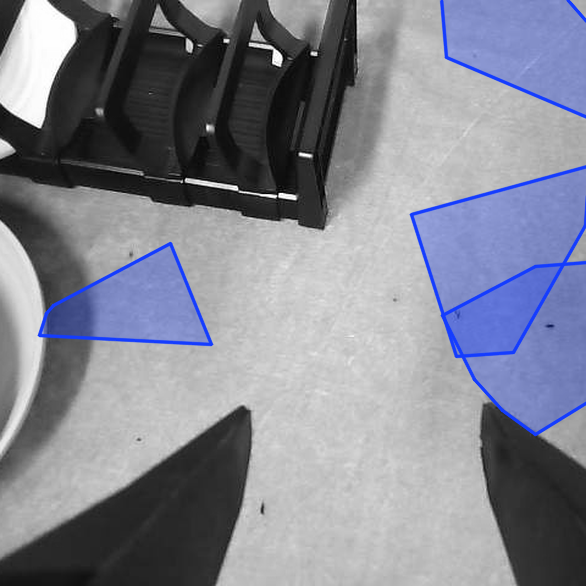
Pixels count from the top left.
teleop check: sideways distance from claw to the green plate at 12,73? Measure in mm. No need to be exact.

205 to the left

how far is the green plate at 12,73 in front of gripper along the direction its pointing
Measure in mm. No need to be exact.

243

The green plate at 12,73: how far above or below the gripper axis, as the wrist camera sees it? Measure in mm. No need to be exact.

74 up

